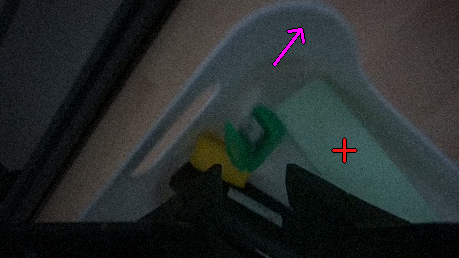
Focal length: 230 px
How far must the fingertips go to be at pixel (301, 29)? 64mm.
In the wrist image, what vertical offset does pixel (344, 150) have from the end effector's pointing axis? Up by 15mm.
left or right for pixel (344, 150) Right.
